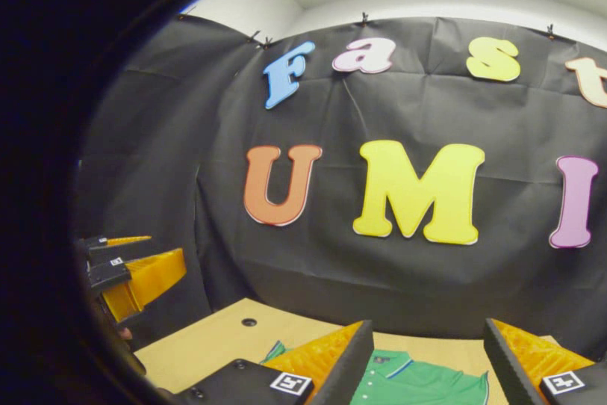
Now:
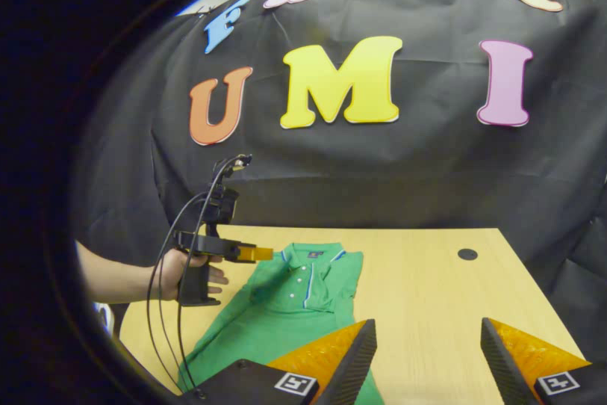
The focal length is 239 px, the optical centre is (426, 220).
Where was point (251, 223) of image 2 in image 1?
[305, 314]
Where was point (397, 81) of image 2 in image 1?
[478, 200]
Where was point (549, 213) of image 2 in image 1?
[598, 318]
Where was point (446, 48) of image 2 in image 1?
[524, 164]
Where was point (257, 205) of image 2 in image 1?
[315, 300]
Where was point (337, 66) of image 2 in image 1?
[419, 174]
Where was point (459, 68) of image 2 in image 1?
[535, 189]
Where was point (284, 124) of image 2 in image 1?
[357, 228]
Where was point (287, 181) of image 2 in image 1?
[353, 285]
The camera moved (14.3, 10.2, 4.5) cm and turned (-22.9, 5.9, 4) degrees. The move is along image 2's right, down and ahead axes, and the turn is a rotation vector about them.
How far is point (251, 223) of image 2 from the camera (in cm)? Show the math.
Same point in image 1: (305, 314)
Lens distortion: too large to triangulate
Depth ≈ 68.5 cm
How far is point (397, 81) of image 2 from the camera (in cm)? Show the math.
Same point in image 1: (478, 200)
Lens distortion: too large to triangulate
Depth ≈ 53.0 cm
